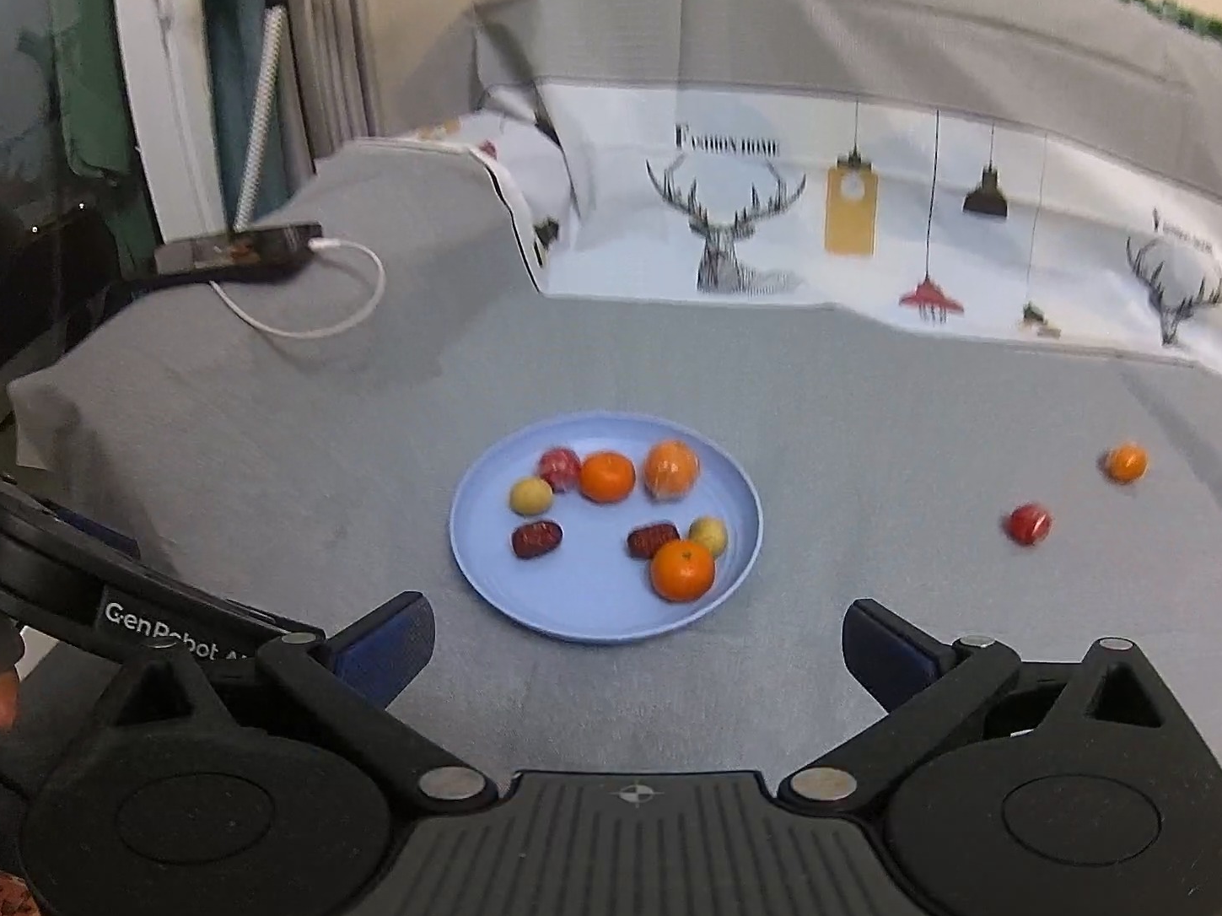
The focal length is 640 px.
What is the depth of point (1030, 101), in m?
0.546
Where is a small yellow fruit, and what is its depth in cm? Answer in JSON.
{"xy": [530, 498], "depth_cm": 40.9}
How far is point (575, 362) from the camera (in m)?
0.570
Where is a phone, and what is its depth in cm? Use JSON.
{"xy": [267, 254], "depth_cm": 37.4}
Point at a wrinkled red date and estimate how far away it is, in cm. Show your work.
Pixel: (535, 540)
Edge pixels: (512, 547), (561, 530)
Apparent size = √((561 - 512)² + (547 - 530)²) = 52 px
True size ≈ 3.3 cm
Depth = focal length × true size / apparent size = 640 × 3.3 / 52 = 40.6 cm
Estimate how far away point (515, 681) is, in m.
0.329
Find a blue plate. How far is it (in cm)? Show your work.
Pixel: (582, 593)
Edge pixels: (449, 528), (762, 528)
Apparent size = 762 - 449 = 313 px
True size ≈ 19.6 cm
Depth = focal length × true size / apparent size = 640 × 19.6 / 313 = 40.1 cm
